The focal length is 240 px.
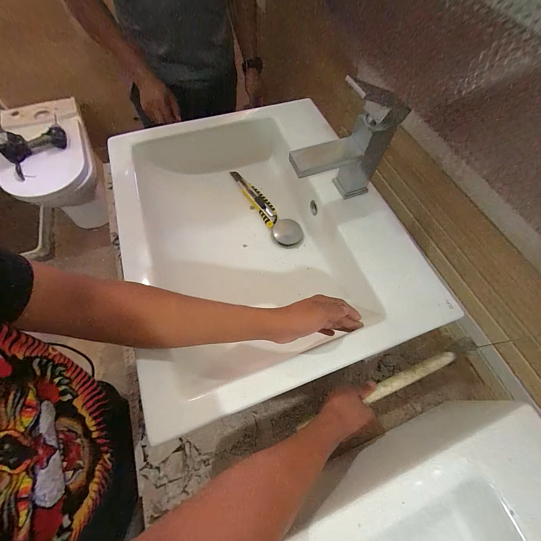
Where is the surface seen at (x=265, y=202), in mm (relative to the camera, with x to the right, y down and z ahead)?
(-12, -158, 562)

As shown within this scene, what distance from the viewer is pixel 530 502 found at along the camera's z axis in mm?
302

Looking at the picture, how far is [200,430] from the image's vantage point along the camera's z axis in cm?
41.4

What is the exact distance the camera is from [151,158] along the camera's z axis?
1.770ft

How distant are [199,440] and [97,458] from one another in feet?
0.489

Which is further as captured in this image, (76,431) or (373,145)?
(373,145)

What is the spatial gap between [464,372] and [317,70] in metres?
0.644

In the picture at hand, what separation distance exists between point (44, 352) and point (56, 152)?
1.528 meters

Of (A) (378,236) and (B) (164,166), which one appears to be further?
(B) (164,166)

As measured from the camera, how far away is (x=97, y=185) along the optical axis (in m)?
1.466

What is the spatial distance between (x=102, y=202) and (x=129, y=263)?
1423mm

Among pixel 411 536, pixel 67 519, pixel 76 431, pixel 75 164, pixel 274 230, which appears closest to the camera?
pixel 67 519

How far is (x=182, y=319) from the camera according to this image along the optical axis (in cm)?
29.8

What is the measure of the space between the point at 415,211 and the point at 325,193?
190 mm

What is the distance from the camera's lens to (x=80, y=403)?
12.56 inches

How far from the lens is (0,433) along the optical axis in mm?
205

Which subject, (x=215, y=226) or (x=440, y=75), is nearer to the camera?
(x=440, y=75)

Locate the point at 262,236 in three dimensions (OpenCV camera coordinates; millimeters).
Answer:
(-17, -75, 536)

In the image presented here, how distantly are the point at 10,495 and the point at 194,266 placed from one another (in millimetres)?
343

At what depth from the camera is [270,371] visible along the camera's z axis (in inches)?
12.42

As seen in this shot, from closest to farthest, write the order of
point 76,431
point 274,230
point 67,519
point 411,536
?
point 67,519, point 76,431, point 411,536, point 274,230

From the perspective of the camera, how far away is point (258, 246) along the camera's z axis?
0.526 m

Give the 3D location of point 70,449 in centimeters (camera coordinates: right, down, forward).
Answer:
(-22.1, 19.7, 26.7)
